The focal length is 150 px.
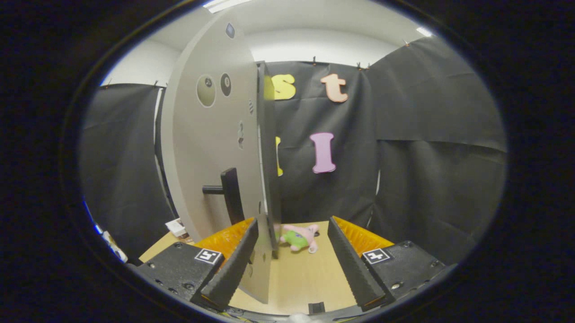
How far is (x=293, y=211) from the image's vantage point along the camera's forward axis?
119.2cm

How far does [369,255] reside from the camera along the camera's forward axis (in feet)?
0.231

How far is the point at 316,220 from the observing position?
46.79 inches

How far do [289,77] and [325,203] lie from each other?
124.1cm

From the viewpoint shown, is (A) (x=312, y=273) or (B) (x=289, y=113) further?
(B) (x=289, y=113)

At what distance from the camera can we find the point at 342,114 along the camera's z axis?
3.264 ft

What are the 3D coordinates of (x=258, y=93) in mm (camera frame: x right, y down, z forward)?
(-117, -297, 442)

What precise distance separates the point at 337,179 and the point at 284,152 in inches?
18.83

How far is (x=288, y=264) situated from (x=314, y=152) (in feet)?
2.863

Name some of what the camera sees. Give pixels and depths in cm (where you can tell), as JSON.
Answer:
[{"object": "light wooden tabletop", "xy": [310, 278]}, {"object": "small white box", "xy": [176, 227], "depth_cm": 61.0}, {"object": "black bar handle", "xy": [230, 196]}, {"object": "grey shoe cabinet door", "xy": [211, 148]}]

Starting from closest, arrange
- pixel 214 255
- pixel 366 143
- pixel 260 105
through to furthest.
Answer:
1. pixel 214 255
2. pixel 260 105
3. pixel 366 143

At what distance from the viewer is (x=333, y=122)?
102.3cm

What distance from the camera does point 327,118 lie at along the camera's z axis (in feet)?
3.413

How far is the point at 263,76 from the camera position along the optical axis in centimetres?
42.7

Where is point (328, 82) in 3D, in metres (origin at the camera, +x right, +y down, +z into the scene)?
(0.292, -0.778, 0.968)

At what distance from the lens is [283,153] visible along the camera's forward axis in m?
1.117

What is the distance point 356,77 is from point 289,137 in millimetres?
849

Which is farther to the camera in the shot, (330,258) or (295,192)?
(295,192)
